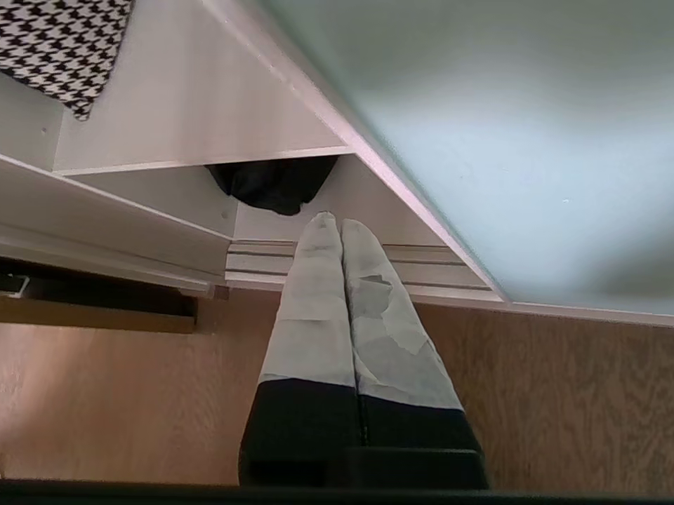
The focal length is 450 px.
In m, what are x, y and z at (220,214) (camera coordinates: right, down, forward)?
(-0.265, -0.086, 0.997)

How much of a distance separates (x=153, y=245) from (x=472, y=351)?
652mm

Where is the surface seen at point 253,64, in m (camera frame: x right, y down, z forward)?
(-0.097, -0.216, 0.506)

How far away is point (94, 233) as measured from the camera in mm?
734

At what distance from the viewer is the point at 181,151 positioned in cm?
53.3

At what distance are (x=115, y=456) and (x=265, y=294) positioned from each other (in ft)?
2.072

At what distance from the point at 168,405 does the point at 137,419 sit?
11.5 cm

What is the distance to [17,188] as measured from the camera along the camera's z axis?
0.613 m

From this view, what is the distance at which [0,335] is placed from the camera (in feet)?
4.768

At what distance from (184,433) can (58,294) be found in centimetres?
47.8

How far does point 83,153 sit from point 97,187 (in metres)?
0.110

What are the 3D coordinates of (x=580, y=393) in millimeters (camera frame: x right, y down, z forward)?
(416, 244, 811)

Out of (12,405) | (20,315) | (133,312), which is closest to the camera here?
(20,315)

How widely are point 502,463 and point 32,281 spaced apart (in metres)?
0.925

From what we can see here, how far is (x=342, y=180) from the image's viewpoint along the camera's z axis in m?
0.971

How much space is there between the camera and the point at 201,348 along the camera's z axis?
1121 mm

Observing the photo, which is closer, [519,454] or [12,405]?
[519,454]

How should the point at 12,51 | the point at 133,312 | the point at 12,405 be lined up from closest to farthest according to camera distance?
the point at 12,51 < the point at 133,312 < the point at 12,405

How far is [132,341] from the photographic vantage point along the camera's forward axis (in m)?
1.209

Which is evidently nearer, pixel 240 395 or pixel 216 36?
pixel 216 36

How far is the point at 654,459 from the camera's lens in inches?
29.89

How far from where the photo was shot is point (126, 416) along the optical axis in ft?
3.850

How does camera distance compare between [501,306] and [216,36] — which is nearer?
[216,36]
